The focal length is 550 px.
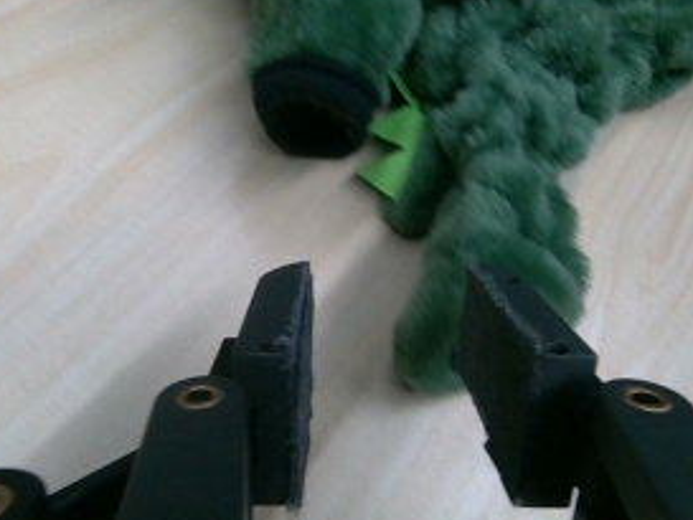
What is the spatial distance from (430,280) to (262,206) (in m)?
0.064

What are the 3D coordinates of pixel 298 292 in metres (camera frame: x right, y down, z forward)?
(-0.008, 0.006, 0.092)

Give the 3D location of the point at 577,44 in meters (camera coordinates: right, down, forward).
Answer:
(0.075, -0.070, 0.180)

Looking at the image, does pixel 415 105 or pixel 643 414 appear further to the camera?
pixel 415 105

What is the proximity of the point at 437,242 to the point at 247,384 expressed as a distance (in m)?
0.073

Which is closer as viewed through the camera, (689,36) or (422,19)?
(422,19)

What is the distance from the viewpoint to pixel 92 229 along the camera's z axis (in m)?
0.151

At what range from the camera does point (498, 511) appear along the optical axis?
14.3 cm

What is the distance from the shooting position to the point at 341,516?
13.3 cm

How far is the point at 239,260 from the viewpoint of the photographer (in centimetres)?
15.8

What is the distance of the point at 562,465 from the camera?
0.247 ft

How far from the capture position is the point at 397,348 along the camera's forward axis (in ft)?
0.470

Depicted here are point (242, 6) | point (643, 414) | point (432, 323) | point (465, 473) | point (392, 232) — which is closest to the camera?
point (643, 414)

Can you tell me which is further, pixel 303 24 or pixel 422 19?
pixel 422 19

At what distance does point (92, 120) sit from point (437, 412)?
134 mm

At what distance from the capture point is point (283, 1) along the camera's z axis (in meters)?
0.156

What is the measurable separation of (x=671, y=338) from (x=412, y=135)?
0.357 feet

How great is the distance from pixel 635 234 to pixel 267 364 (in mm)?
172

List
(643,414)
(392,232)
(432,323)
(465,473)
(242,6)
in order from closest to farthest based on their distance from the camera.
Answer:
1. (643,414)
2. (432,323)
3. (465,473)
4. (392,232)
5. (242,6)

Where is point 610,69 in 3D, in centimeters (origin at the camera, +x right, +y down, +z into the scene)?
(8.9, -6.4, 18.8)

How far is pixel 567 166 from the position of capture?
0.584 feet

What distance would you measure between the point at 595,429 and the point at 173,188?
0.132m

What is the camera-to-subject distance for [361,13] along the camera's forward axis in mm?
155
